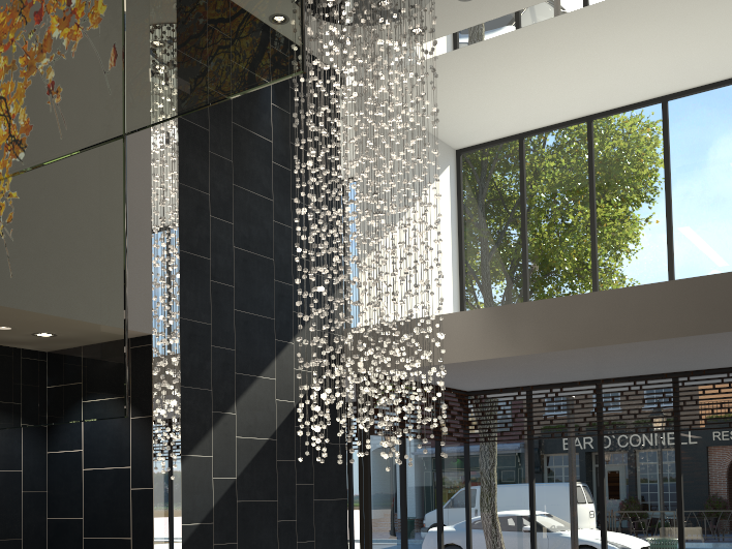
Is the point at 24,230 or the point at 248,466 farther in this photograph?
the point at 248,466

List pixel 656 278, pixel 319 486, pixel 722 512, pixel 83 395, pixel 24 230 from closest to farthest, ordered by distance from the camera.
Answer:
pixel 83 395 → pixel 24 230 → pixel 319 486 → pixel 722 512 → pixel 656 278

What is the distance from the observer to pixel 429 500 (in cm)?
1018

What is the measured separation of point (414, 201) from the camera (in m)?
7.57

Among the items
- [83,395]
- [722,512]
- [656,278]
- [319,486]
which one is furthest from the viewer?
[656,278]

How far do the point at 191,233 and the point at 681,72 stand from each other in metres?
5.70

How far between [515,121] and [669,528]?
16.8 ft

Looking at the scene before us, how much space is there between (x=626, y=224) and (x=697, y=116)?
135 cm

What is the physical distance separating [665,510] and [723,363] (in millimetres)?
1746

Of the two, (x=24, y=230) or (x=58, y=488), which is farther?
(x=58, y=488)

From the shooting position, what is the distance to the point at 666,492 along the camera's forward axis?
962 centimetres

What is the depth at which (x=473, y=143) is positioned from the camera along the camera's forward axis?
11.8 meters

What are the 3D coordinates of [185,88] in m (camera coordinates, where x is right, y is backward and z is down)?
(-0.34, -1.79, -0.34)

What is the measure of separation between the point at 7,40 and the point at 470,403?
9.43 metres

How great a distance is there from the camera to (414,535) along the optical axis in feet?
32.1

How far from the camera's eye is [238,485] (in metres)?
7.52

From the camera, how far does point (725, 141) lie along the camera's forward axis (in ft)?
33.3

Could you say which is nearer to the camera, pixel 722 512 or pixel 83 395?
pixel 83 395

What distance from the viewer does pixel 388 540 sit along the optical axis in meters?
9.32

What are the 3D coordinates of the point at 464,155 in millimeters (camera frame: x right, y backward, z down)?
(1267, -11960, -1473)

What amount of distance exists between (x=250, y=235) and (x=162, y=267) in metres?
1.19

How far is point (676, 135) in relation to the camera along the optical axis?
34.3 feet

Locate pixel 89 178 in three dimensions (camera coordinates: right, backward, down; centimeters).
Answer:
(-57, -191, -19)
